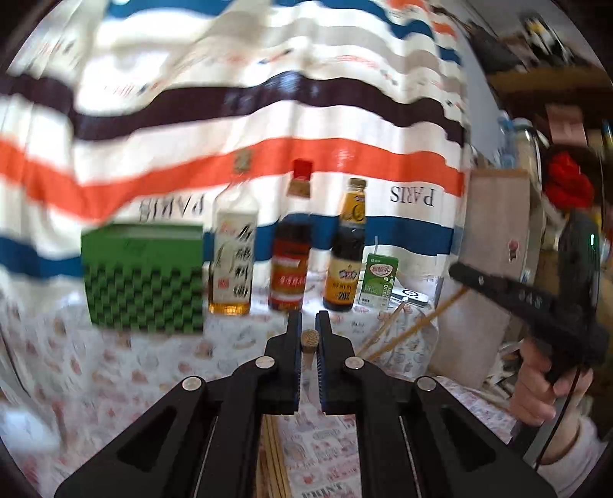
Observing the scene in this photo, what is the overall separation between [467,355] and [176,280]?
592 millimetres

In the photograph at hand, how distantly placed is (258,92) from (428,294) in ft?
1.963

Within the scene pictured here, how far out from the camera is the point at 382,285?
460 millimetres

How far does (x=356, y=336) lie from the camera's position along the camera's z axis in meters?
0.431

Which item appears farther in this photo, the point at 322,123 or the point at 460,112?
the point at 460,112

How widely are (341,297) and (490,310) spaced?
34.0cm

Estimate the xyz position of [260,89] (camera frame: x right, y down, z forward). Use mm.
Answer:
(-80, -296, 338)

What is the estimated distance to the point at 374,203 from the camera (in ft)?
1.507

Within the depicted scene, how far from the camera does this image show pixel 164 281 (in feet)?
0.824

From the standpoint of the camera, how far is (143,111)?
23.1 cm

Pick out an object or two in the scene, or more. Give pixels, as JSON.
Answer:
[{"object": "wooden-handled utensil", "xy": [309, 341]}]

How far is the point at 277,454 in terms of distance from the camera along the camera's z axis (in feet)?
0.765

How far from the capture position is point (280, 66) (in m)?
0.313

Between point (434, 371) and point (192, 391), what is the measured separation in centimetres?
62.2

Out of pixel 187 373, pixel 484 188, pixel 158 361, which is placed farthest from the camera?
pixel 484 188

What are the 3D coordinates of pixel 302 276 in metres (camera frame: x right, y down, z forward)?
(-0.004, 0.034, 0.389)

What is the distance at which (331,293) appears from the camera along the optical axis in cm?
42.7

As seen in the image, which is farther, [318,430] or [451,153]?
[451,153]
